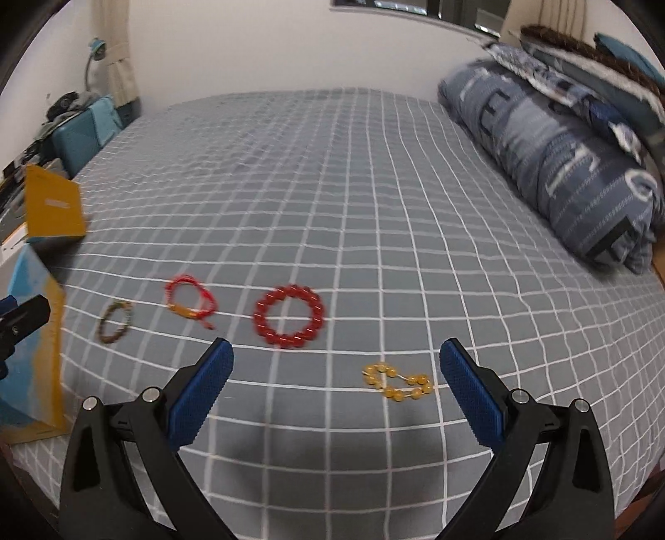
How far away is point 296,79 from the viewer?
817 mm

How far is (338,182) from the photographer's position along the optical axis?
465 mm

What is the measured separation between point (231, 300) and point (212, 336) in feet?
0.158

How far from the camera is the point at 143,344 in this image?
0.689 ft

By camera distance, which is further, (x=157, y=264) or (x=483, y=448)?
(x=157, y=264)

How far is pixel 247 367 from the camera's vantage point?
21.4cm

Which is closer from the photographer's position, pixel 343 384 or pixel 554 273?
pixel 343 384

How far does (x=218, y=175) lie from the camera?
47.6 centimetres

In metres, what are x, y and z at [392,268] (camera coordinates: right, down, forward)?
(0.065, -0.003, 0.311)

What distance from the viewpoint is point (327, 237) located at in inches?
13.71

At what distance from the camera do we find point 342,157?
0.548m

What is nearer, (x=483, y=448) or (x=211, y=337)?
(x=483, y=448)

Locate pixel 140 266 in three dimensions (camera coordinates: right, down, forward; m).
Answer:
(-0.286, -0.006, 0.287)

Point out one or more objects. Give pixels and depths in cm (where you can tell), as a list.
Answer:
- small yellow bead bracelet (396, 380)
- red bead bracelet (288, 315)
- checked bedspread (374, 187): 46.3 cm

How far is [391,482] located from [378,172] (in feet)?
1.699

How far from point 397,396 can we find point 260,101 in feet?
3.332

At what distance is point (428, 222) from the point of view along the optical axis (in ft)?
1.271

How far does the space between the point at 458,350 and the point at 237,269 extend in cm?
26.8
